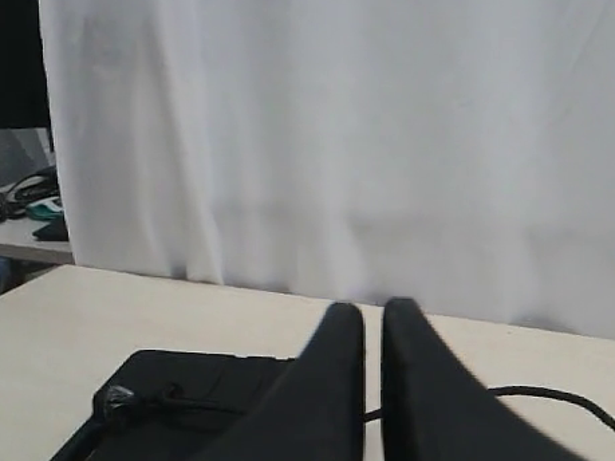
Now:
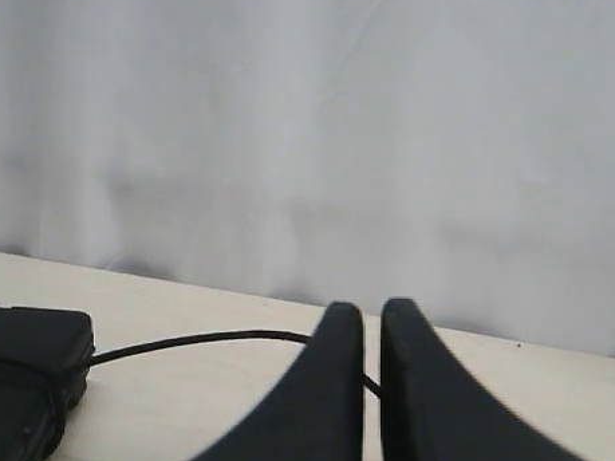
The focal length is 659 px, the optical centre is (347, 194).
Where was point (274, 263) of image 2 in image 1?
[513, 290]
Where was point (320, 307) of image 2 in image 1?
[568, 333]
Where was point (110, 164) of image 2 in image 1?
[349, 206]
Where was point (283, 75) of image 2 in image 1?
[503, 104]
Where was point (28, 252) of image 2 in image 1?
[290, 289]
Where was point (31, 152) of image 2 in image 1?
[282, 202]
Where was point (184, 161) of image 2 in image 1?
[414, 198]
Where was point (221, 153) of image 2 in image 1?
[449, 187]
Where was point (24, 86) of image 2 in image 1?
[271, 146]
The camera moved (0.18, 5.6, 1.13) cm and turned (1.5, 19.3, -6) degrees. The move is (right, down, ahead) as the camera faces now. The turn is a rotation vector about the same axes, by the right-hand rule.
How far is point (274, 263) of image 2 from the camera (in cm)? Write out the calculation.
Match in image 1: (513, 290)
Lens distortion: small
With the camera's turn undone = (513, 290) rotated by (-1.5, -19.3, 6) degrees = (276, 310)
Disparity in y = 310 − 263 = 47 px
Pixels from centre = 310 − 194 = 116 px
Depth = (focal length × move down − pixels from centre × move ahead) ÷ disparity = (659 × 5.6 − 116 × 1.13) ÷ 47 = (3690.4 − 131.08) ÷ 47 = 3559.32 ÷ 47 = 75.7 cm
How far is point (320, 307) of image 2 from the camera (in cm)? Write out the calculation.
Match in image 1: (568, 333)
Lens distortion: small
With the camera's turn undone = (568, 333) rotated by (-1.5, -19.3, 6) degrees = (324, 354)
Disparity in y = 354 − 307 = 47 px
Pixels from centre = 354 − 194 = 160 px
Depth = (focal length × move down − pixels from centre × move ahead) ÷ disparity = (659 × 5.6 − 160 × 1.13) ÷ 47 = (3690.4 − 180.8) ÷ 47 = 3509.6 ÷ 47 = 74.7 cm
